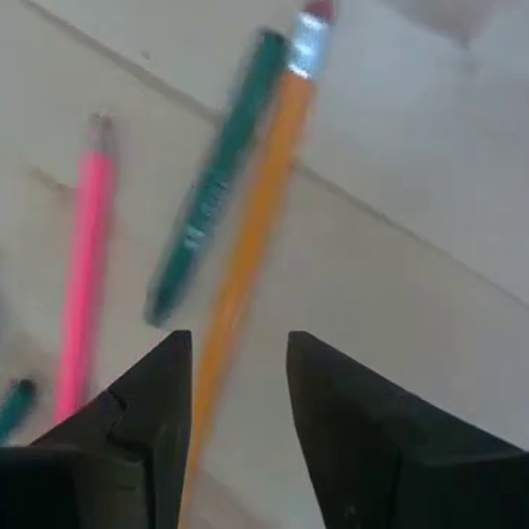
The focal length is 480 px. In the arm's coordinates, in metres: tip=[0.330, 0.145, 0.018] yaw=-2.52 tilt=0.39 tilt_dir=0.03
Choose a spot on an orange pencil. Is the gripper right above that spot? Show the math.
Orange pencil: pixel (249, 250)
Spot straight below the gripper: (268, 318)
Offset right in the picture ~ -0.005 m
Offset up in the picture ~ 0.020 m
Picture right, in the arm's axes = (cos(yaw), sin(yaw)) = (cos(-2.52), sin(-2.52)) = (-0.813, -0.582)
Picture up, in the arm's axes = (-sin(yaw), cos(yaw)) = (0.582, -0.813)
Move = offset right * picture right + offset up * picture up = -0.005 * (-0.813, -0.582) + 0.020 * (0.582, -0.813) = (0.016, -0.013) m
Target = tip + move = (0.330, 0.145) + (0.016, -0.013) = (0.346, 0.132) m
Distance to move = sqrt(0.016**2 + (-0.013)**2) = 0.021 m
Lined up (within 0.02 m)? 0.021 >= 0.02, so no
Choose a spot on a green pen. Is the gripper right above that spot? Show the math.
Green pen: pixel (213, 199)
Spot straight below the gripper: (268, 318)
Offset right in the picture ~ -0.016 m
Offset up in the picture ~ 0.034 m
Picture right, in the arm's axes = (cos(yaw), sin(yaw)) = (cos(-2.52), sin(-2.52)) = (-0.813, -0.582)
Picture up, in the arm's axes = (-sin(yaw), cos(yaw)) = (0.582, -0.813)
Move = offset right * picture right + offset up * picture up = -0.016 * (-0.813, -0.582) + 0.034 * (0.582, -0.813) = (0.033, -0.018) m
Target = tip + move = (0.330, 0.145) + (0.033, -0.018) = (0.363, 0.127) m
Distance to move = sqrt(0.033**2 + (-0.018)**2) = 0.038 m
Lined up (within 0.02 m)? 0.038 >= 0.02, so no
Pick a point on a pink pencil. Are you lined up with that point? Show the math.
Pink pencil: pixel (80, 281)
Spot straight below the gripper: (268, 318)
Offset right in the picture ~ -0.060 m
Offset up in the picture ~ 0.007 m
Picture right, in the arm's axes = (cos(yaw), sin(yaw)) = (cos(-2.52), sin(-2.52)) = (-0.813, -0.582)
Picture up, in the arm's axes = (-sin(yaw), cos(yaw)) = (0.582, -0.813)
Move = offset right * picture right + offset up * picture up = -0.060 * (-0.813, -0.582) + 0.007 * (0.582, -0.813) = (0.053, 0.029) m
Target = tip + move = (0.330, 0.145) + (0.053, 0.029) = (0.383, 0.174) m
Distance to move = sqrt(0.053**2 + 0.029**2) = 0.060 m
Lined up (within 0.02 m)? 0.060 >= 0.02, so no
